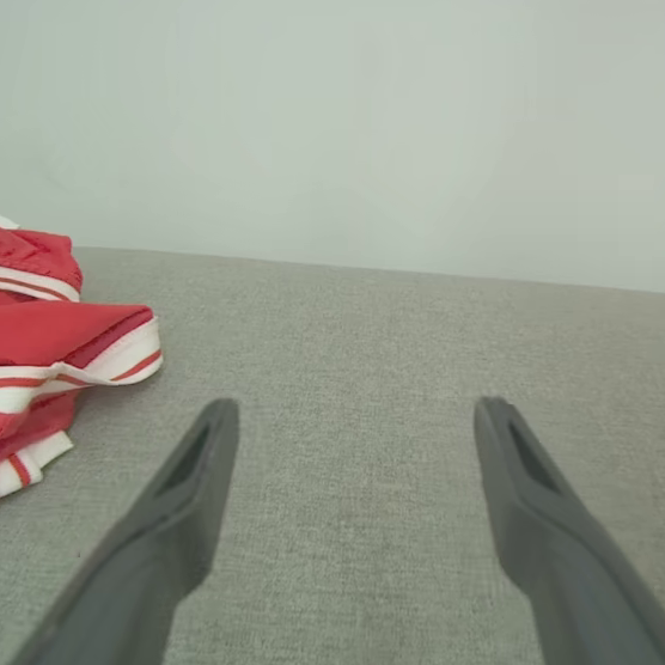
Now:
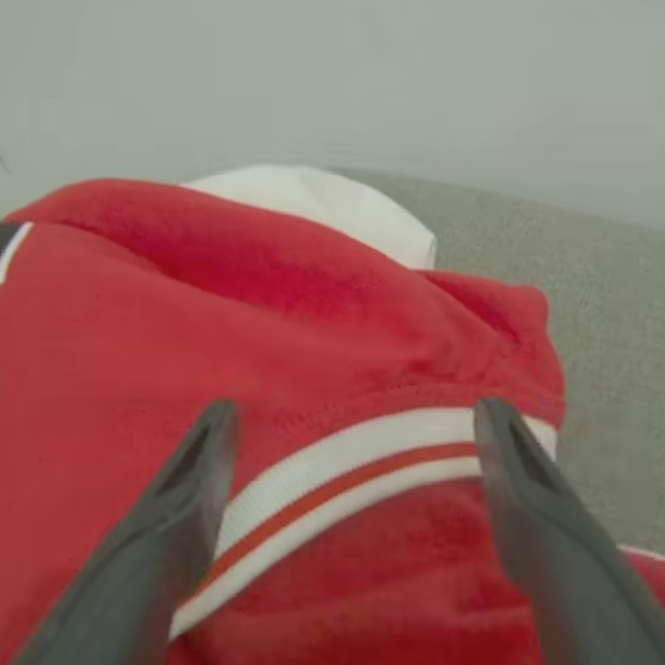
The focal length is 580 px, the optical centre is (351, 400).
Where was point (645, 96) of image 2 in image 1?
[224, 177]
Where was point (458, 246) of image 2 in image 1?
[92, 255]
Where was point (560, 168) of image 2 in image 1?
[192, 228]
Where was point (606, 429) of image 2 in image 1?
[148, 304]
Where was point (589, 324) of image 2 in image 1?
[157, 273]
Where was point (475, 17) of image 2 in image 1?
[110, 141]
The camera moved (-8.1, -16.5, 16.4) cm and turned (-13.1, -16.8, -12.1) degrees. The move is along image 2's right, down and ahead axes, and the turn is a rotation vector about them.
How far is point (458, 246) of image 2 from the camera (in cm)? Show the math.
Match in image 1: (92, 255)
Lens distortion: small
Corrected for the turn = (92, 255) rotated by (13.1, 16.8, 12.1) degrees = (312, 85)
Shift in y = 85 - 246 = -161 px
Pixels from centre = 85 - 400 = -315 px
Depth = (focal length · move down - pixels from centre · move ahead) / shift = (580 · (-16.5) - (-315) · 16.4) / (-161) = (-9570 - (-5166)) / (-161) = -4404 / (-161) = 27.4 cm
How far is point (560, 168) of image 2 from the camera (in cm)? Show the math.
Match in image 1: (192, 228)
Lens distortion: small
Corrected for the turn = (192, 228) rotated by (13.1, 16.8, 12.1) degrees = (415, 63)
Shift in x = 415 - 560 = -145 px
Pixels from centre = 415 - 351 = 64 px
Depth = (focal length · move right - pixels from centre · move ahead) / shift = (580 · (-8.1) - 64 · 16.4) / (-145) = (-4698 - 1049.6) / (-145) = -5747.6 / (-145) = 39.6 cm
